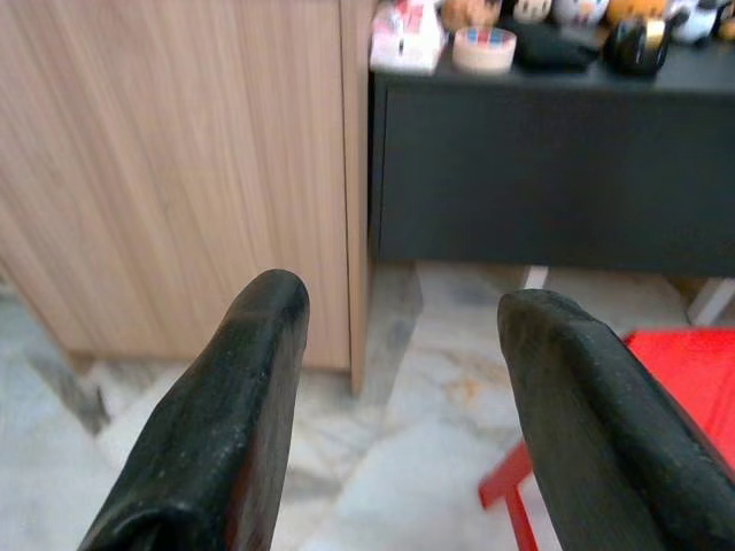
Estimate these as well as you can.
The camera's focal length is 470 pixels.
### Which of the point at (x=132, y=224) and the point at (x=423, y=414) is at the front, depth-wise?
The point at (x=132, y=224).

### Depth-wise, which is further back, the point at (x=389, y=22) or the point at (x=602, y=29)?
The point at (x=602, y=29).

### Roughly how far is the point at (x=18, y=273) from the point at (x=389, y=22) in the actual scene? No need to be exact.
About 689 mm.

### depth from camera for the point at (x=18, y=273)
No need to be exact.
About 742 mm.

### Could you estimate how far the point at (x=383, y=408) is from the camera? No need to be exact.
About 905 mm.

